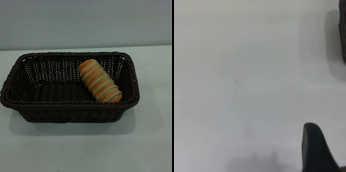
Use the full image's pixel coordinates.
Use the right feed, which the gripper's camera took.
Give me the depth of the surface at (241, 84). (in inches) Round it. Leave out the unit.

21

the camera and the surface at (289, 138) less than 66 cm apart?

Yes

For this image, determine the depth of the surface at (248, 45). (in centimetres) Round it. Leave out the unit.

57

